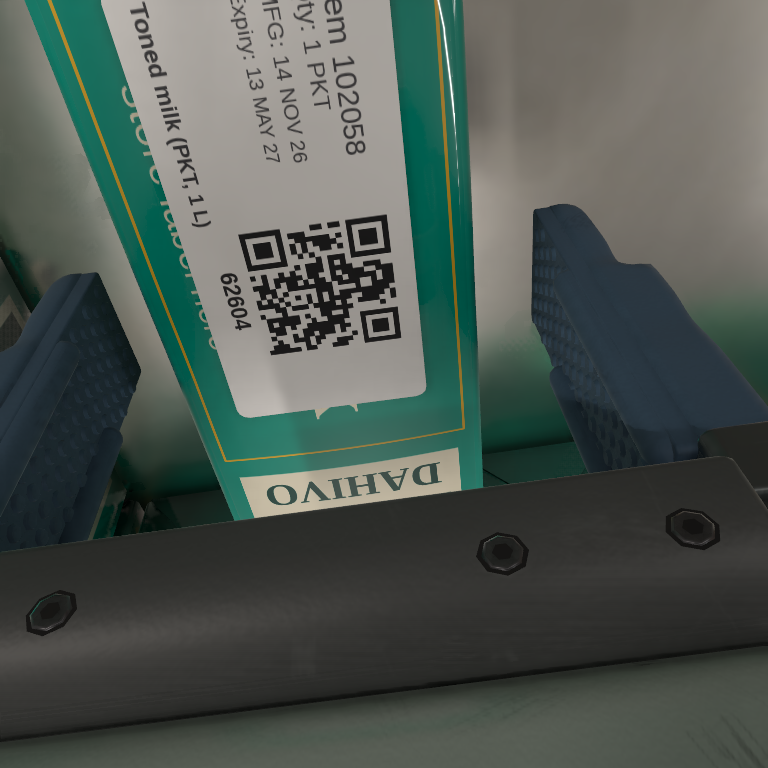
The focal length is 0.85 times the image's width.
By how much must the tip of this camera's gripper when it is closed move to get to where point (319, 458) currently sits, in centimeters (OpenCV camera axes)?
(0.0, 3.7, -0.9)

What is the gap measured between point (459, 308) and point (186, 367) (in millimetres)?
53

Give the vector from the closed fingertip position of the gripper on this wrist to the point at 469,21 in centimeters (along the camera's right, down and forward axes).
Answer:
(3.5, -6.9, 1.2)

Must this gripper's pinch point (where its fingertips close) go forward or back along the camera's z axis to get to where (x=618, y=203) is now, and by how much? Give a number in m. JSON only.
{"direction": "forward", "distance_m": 0.045}

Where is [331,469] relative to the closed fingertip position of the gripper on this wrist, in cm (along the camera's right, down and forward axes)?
(0.2, 3.9, -0.7)

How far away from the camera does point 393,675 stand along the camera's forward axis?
0.05 metres

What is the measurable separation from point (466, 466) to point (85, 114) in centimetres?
10.0

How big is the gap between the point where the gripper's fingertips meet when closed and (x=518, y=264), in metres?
0.08

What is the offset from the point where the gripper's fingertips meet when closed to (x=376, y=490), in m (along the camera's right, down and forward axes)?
(0.012, 0.045, -0.002)

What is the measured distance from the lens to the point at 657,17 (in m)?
0.17

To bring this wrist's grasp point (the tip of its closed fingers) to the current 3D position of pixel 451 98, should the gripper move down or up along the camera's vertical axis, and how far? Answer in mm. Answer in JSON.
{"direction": "up", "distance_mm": 22}

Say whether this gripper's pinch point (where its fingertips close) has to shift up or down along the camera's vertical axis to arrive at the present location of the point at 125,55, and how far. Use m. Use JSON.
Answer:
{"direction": "up", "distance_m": 0.025}

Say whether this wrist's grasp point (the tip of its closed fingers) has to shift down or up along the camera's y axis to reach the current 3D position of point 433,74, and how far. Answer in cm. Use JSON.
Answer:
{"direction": "up", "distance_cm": 2.5}

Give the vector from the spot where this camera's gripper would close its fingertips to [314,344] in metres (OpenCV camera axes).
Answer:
(0.001, 0.013, -0.028)

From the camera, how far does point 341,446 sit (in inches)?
5.53

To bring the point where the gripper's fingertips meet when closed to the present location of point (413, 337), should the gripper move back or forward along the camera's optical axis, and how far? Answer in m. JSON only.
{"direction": "back", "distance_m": 0.028}

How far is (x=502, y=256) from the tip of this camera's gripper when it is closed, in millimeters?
75

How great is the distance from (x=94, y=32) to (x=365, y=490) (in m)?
0.10

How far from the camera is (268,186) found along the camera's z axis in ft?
0.34

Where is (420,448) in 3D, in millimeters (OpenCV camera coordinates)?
(8, 14, 143)
